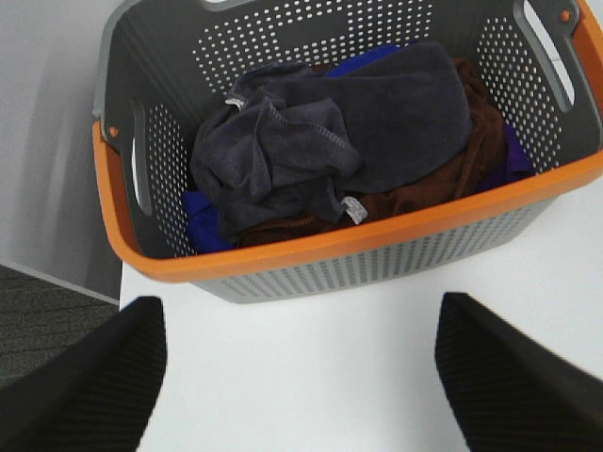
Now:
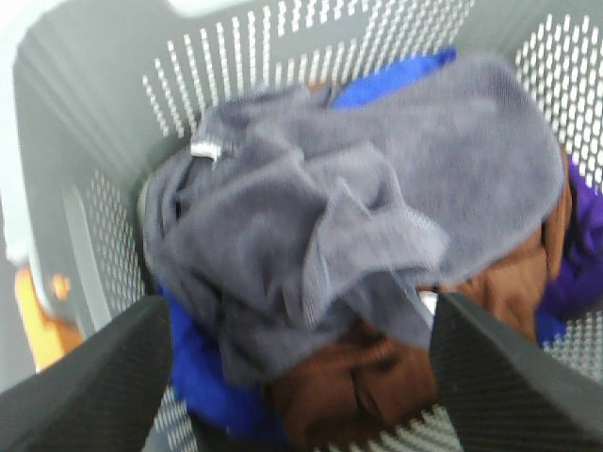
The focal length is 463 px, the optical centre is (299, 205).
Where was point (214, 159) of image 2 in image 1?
[239, 109]
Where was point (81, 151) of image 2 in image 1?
[152, 88]
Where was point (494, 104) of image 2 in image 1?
[428, 76]
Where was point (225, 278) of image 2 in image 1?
[222, 171]
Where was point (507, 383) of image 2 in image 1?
on the gripper
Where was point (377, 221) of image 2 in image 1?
[305, 136]
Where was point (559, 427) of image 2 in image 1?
on the gripper
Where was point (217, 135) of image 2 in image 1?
[242, 93]
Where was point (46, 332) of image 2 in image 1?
[101, 144]
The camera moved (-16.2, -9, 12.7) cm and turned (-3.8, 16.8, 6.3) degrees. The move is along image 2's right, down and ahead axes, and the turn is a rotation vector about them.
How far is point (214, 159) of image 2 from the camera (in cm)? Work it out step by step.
In image 1: (239, 109)
Lens distortion: small
Without the rotation = (239, 109) rotated by (3.8, -16.8, -6.3) degrees = (75, 82)
Disparity in x = 75 − 214 = -139 px
Pixels from centre = 75 − 299 = -224 px
Depth = (focal length × move right − pixels from centre × move ahead) / disparity = (463 × (-16.2) − (-224) × 12.7) / (-139) = (-7500.6 − (-2844.8)) / (-139) = -4655.8 / (-139) = 33.5 cm
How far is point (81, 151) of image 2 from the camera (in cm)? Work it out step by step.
In image 1: (152, 88)
Lens distortion: small
Without the rotation = (152, 88) rotated by (3.8, -16.8, -6.3) degrees = (-40, 61)
Disparity in x = -40 − 81 = -121 px
Pixels from centre = -40 − 299 = -339 px
Depth = (focal length × move right − pixels from centre × move ahead) / disparity = (463 × (-16.2) − (-339) × 12.7) / (-121) = (-7500.6 − (-4305.3)) / (-121) = -3195.3 / (-121) = 26.4 cm
